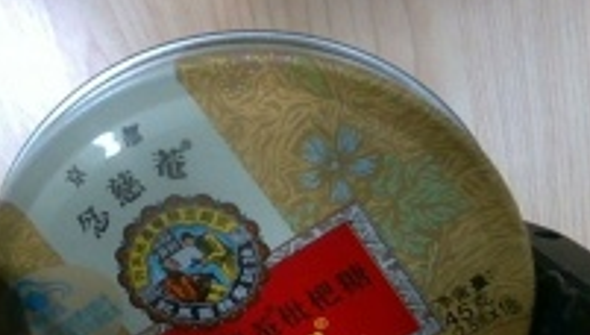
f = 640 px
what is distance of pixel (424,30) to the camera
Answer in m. Approximately 0.249m.
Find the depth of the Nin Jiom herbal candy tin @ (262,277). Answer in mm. The depth is 78mm.
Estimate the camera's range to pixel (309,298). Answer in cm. I'd estimate 7.9cm.
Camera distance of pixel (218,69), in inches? It's about 2.8in away.
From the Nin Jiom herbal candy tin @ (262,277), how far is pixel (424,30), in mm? roughly 189mm
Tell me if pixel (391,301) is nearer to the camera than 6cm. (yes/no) No
